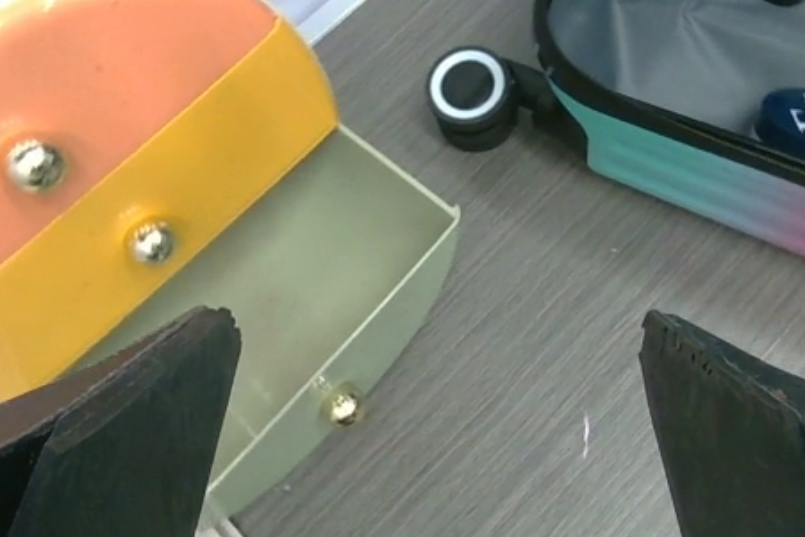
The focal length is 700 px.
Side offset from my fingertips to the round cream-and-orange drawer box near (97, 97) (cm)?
13.2 cm to the left
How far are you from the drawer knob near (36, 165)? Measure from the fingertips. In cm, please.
Roughly 19.2 cm
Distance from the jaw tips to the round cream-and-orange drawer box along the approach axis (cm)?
Roughly 13.2 cm
